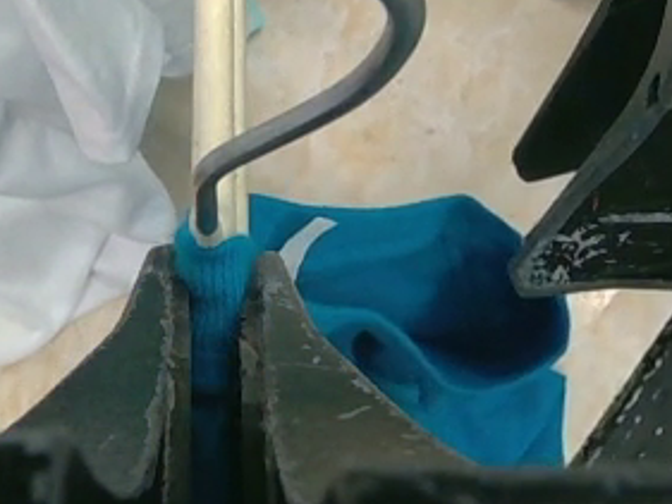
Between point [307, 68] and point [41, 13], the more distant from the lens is point [307, 68].
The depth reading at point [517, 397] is 545 millimeters.
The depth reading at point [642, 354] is 575 millimeters.
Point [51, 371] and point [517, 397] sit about 288 millimeters from each other.
